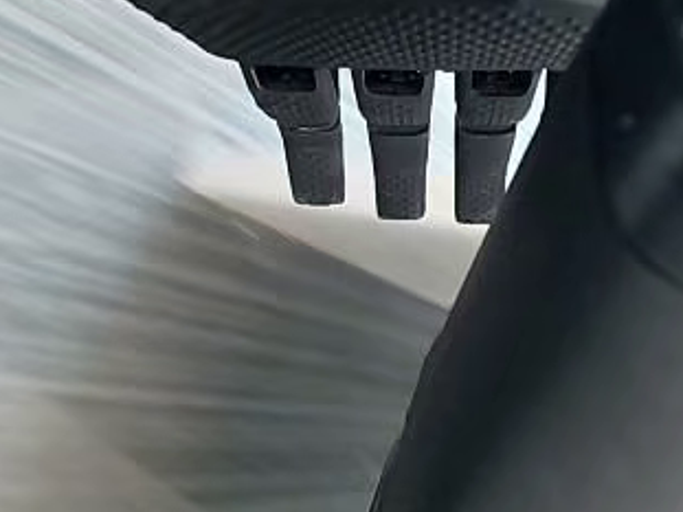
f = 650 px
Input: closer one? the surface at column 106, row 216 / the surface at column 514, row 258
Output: The surface at column 514, row 258 is nearer the lens.
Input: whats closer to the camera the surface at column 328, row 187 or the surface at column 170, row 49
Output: That would be the surface at column 328, row 187.
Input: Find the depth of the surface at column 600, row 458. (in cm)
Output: Estimated at 5.7 centimetres.
